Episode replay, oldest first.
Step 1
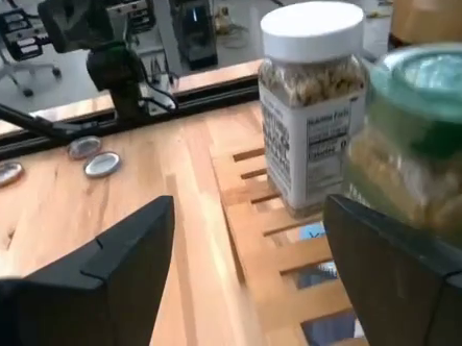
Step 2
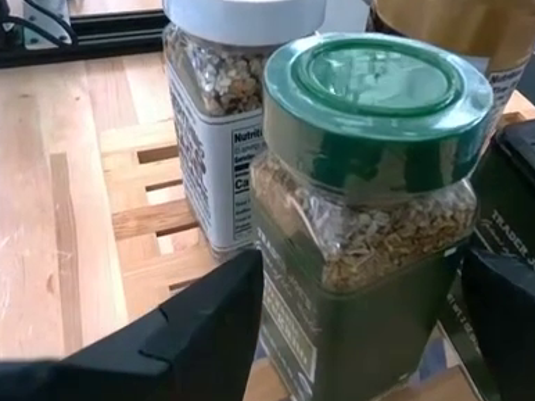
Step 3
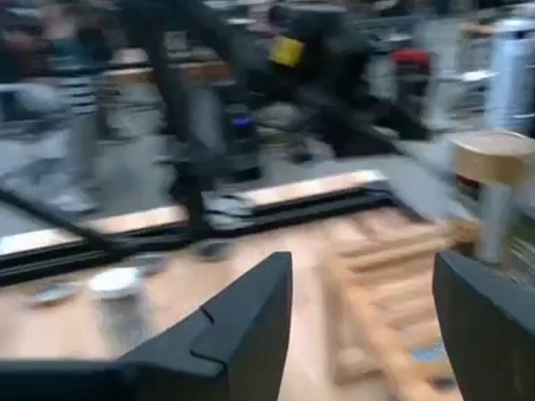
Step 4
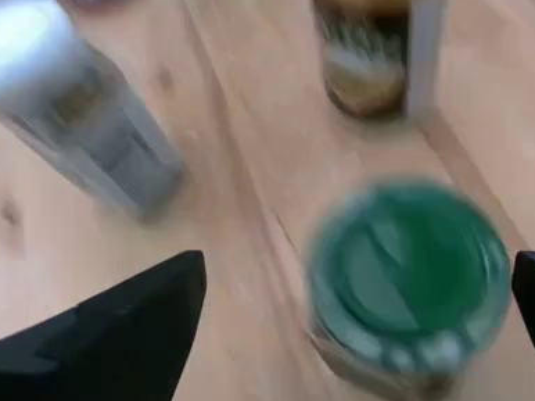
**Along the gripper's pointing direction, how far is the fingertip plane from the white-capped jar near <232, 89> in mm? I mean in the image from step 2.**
27 millimetres

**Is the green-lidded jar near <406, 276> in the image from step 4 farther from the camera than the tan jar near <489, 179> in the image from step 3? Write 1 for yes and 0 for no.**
0

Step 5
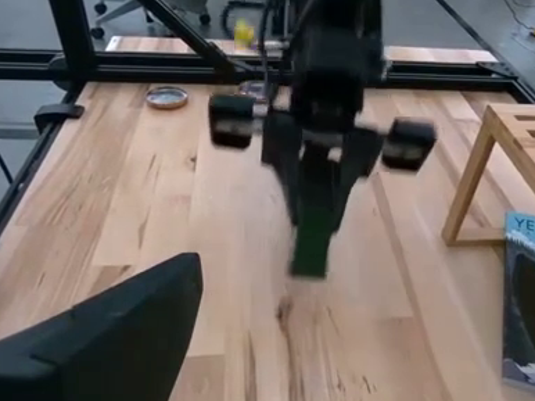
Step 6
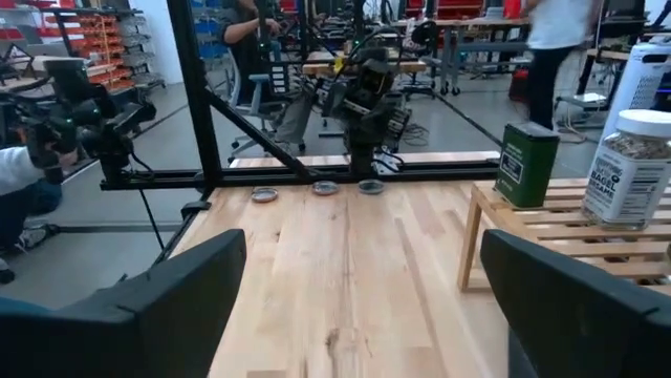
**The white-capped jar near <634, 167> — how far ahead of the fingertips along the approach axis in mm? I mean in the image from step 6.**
184 millimetres

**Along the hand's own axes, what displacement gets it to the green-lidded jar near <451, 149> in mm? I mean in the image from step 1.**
right: 49 millimetres, up: 27 millimetres, back: 14 millimetres

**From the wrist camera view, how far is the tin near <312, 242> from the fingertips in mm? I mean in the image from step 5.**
227 millimetres

